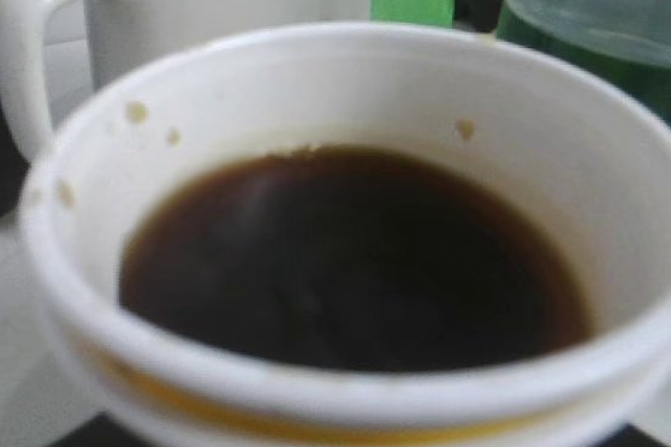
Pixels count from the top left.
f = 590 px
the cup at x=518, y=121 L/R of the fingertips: right
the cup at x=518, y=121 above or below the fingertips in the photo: above
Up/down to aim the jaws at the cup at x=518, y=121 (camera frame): up
